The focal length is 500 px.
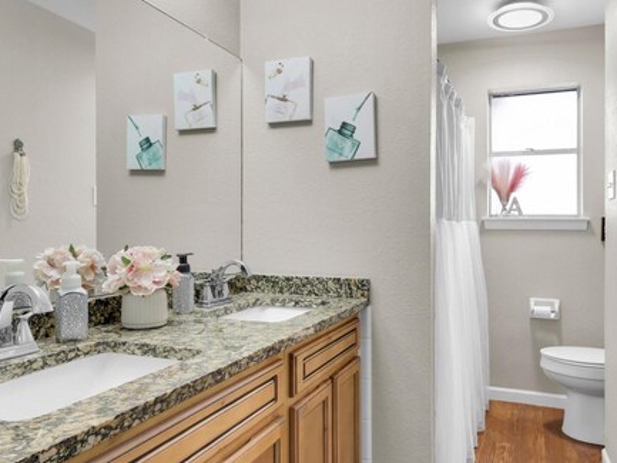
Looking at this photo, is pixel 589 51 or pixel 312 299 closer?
pixel 312 299

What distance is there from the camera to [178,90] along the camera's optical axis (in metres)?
2.07

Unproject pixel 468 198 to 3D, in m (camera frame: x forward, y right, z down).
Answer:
(2.99, 0.98, -0.20)

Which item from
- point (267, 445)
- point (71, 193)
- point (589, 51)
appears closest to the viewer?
point (267, 445)

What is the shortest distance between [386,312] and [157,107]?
1204 millimetres

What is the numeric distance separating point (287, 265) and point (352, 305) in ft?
1.42

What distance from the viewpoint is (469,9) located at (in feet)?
9.74

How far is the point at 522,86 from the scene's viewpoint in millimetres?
3338

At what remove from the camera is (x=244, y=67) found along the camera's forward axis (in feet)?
7.53

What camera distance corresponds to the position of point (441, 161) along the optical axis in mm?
2174

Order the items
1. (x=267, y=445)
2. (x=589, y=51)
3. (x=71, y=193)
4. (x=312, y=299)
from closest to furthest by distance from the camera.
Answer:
1. (x=267, y=445)
2. (x=71, y=193)
3. (x=312, y=299)
4. (x=589, y=51)

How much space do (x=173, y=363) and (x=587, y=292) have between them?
289 centimetres

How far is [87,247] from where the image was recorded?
1601mm

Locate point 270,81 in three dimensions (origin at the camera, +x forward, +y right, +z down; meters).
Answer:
(2.20, -0.16, -0.65)

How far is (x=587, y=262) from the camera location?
10.2 ft

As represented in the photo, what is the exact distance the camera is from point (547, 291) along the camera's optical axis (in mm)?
3231

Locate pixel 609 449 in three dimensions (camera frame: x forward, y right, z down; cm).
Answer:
(226, 144, 105)

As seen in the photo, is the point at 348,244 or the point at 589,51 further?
the point at 589,51

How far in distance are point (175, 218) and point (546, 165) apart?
8.52 feet

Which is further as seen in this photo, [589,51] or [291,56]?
[589,51]

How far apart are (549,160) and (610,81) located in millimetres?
1174

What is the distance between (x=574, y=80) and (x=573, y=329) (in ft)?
5.45

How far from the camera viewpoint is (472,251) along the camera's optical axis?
2.95 m
